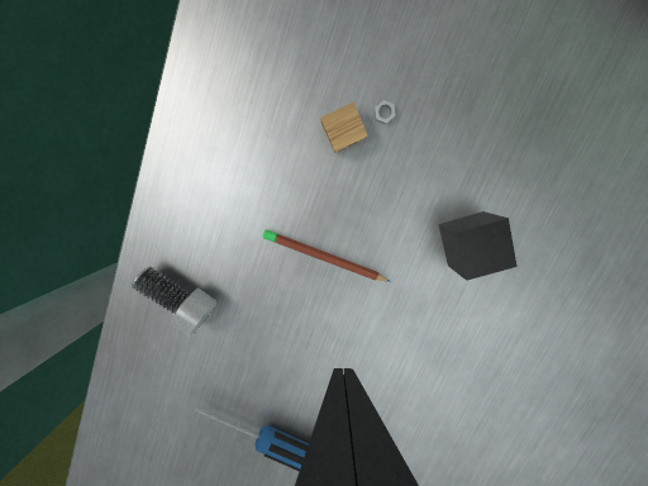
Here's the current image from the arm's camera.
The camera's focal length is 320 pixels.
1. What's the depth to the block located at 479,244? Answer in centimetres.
Approximately 20.9 centimetres
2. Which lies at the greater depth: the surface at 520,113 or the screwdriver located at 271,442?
The screwdriver located at 271,442
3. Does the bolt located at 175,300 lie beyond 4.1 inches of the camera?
Yes
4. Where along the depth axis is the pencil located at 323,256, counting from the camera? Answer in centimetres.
Approximately 23.9 centimetres
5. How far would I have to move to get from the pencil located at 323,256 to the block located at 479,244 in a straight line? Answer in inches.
Approximately 4.1 inches
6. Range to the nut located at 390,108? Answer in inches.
Approximately 8.6 inches
